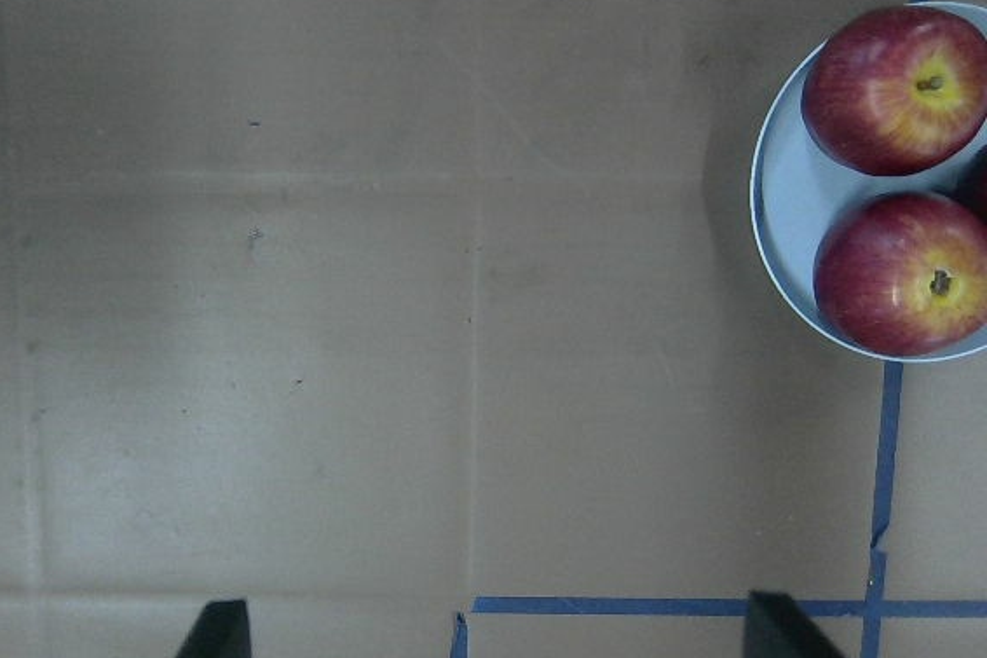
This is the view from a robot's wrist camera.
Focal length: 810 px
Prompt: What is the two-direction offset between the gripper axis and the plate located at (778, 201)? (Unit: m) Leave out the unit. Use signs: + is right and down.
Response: (0.169, -0.095)

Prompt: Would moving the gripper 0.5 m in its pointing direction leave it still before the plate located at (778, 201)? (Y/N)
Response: N.

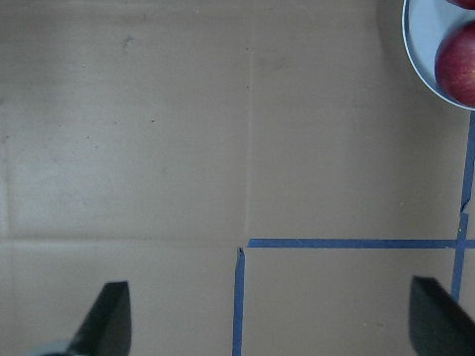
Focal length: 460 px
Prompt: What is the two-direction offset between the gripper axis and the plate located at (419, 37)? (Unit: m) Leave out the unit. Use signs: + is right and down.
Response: (0.168, -0.114)

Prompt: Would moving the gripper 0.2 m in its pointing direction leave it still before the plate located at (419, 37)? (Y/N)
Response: Y.

